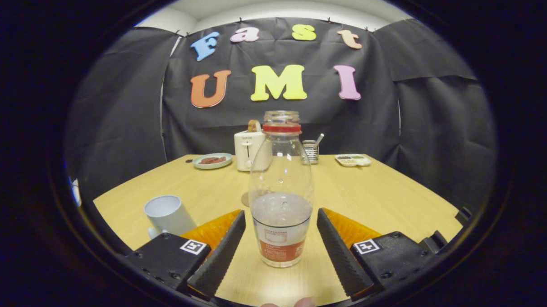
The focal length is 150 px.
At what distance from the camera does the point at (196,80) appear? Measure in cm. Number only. 90.5
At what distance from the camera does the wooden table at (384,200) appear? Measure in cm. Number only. 29.8
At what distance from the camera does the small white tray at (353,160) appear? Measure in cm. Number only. 60.0
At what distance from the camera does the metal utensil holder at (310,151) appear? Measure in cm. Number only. 63.7
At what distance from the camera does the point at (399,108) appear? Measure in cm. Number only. 70.6
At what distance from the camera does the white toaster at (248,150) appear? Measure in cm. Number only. 54.9
